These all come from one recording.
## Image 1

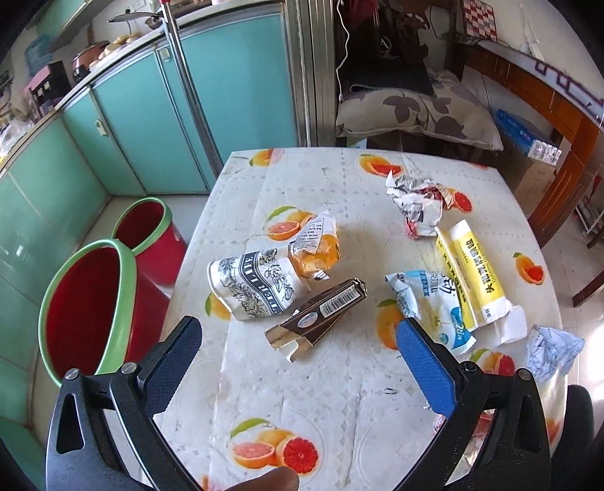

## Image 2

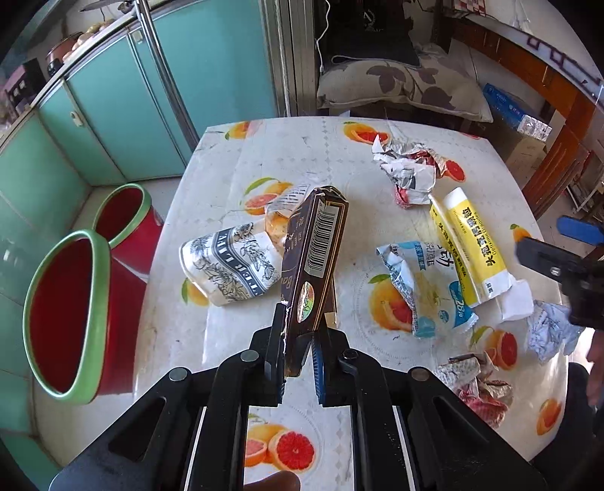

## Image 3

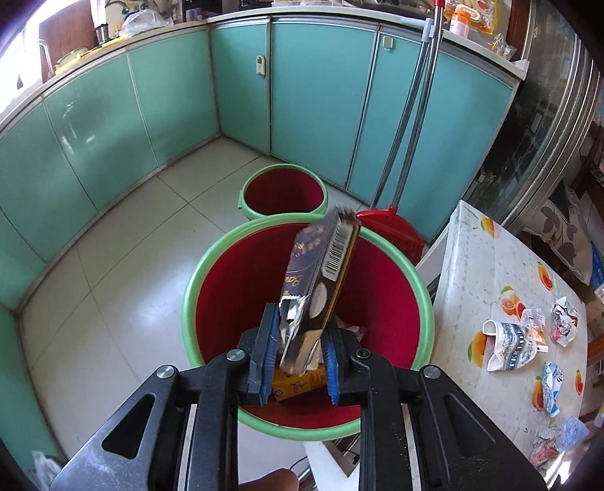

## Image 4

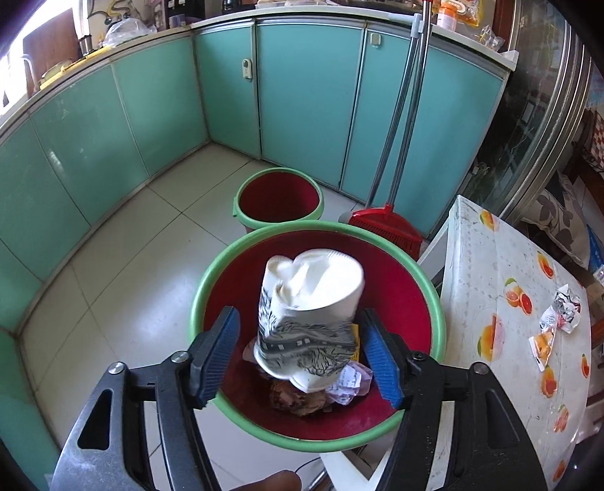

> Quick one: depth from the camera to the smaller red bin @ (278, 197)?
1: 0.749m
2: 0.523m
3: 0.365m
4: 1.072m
1
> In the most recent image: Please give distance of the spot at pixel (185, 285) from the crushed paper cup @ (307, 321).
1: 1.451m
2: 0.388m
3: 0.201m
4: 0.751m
4
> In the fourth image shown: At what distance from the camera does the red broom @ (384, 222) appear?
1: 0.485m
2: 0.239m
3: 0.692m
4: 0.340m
3
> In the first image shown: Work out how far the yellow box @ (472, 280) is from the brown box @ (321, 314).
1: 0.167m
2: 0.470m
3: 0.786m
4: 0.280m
1
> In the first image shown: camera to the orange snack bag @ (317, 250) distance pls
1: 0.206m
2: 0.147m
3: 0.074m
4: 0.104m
1
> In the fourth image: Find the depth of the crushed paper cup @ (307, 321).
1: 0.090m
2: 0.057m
1
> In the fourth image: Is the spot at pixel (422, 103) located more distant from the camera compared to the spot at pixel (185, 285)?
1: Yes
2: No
2
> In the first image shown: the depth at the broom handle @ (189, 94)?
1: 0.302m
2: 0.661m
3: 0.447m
3
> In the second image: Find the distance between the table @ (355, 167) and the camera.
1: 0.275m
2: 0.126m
1
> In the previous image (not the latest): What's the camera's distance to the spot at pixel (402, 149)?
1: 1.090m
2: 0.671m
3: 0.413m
2
